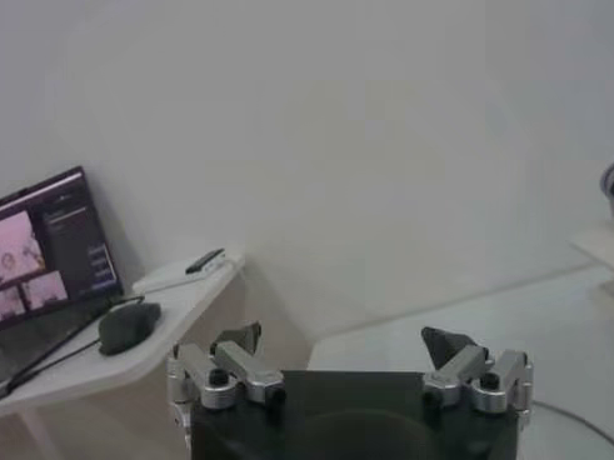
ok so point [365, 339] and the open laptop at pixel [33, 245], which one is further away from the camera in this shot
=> The open laptop at pixel [33, 245]
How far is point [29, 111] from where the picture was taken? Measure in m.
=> About 0.786 m
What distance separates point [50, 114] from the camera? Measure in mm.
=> About 777 mm
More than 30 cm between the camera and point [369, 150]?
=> Yes
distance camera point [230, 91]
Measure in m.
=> About 0.689 m
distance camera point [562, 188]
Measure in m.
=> About 0.609 m
